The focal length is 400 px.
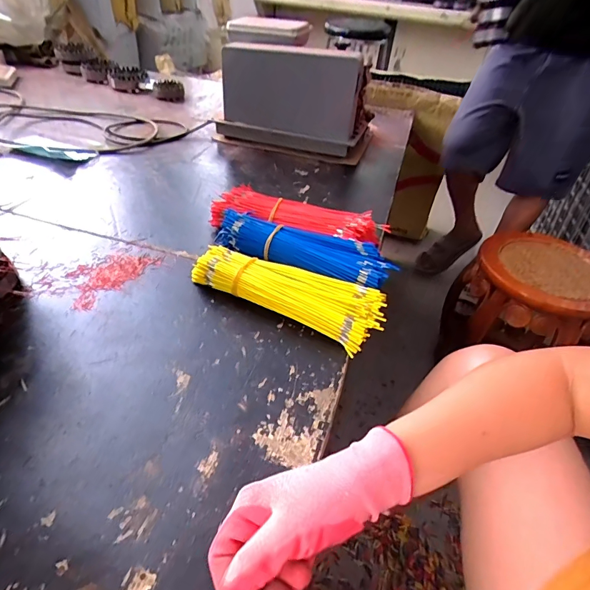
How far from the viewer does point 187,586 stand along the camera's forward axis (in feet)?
0.954

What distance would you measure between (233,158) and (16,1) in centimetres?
119.1

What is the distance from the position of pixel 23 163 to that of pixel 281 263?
0.594 metres

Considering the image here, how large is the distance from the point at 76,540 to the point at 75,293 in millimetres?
308

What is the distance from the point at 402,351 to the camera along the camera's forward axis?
1238 mm

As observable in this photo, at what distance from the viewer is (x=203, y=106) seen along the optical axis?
3.797 ft

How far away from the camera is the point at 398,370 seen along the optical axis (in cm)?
118.4

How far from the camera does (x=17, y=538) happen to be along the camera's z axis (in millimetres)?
312

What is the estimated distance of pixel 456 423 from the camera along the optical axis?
30.6 cm

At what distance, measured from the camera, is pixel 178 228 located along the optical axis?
0.649 m

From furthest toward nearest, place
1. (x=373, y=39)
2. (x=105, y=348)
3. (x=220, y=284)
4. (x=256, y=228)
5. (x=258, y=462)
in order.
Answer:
(x=373, y=39), (x=256, y=228), (x=220, y=284), (x=105, y=348), (x=258, y=462)

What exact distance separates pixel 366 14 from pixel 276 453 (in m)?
2.759

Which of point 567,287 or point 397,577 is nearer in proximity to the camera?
point 397,577

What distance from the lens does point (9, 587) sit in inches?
11.33

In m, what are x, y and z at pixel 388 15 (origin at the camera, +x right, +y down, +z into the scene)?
(0.538, -1.601, 2.293)

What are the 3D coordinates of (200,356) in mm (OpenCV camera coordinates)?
(-108, 71, 458)

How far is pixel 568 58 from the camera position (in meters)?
0.949

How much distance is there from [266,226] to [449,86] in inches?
42.81

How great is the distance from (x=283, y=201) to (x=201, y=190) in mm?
215

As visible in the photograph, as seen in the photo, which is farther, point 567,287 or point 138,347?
point 567,287

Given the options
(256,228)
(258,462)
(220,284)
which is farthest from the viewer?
(256,228)

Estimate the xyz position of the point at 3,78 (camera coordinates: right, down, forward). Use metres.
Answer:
(-0.804, -0.597, 1.106)

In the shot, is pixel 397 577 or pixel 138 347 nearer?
pixel 138 347
